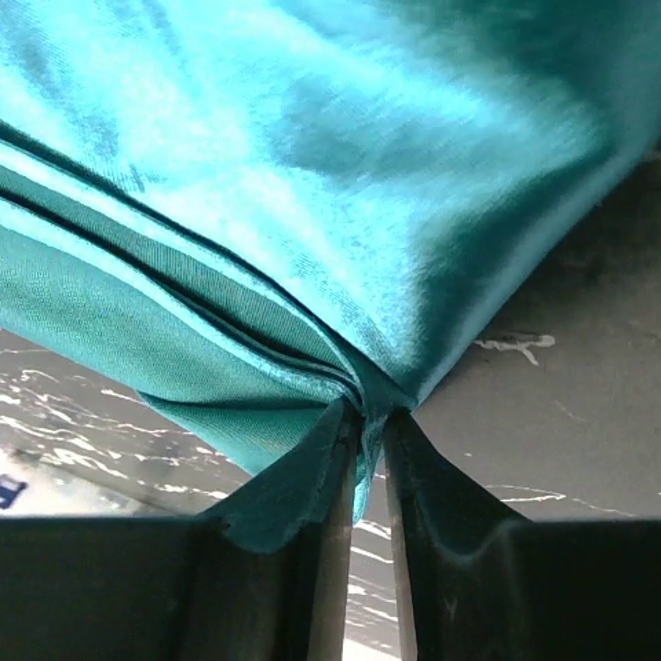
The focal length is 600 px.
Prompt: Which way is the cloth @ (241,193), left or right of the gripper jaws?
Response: Left

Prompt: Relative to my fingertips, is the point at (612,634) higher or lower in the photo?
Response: Lower

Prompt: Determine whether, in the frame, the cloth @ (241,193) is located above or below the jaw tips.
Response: Above

